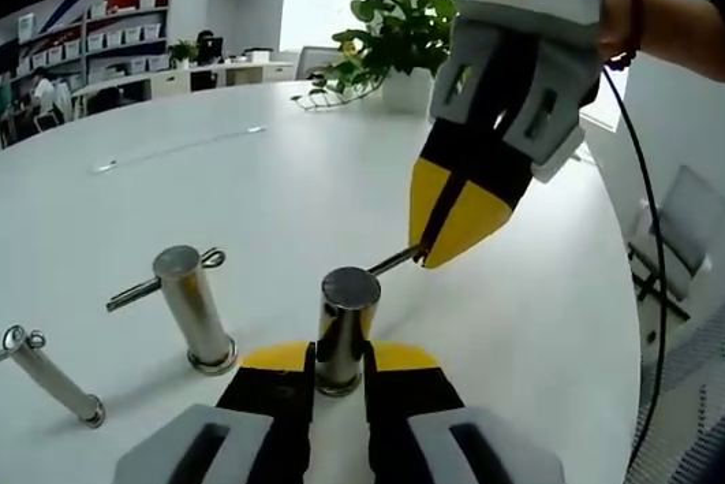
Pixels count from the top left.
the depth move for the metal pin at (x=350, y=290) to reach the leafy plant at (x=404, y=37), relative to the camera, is farther
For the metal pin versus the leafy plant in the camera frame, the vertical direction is down.
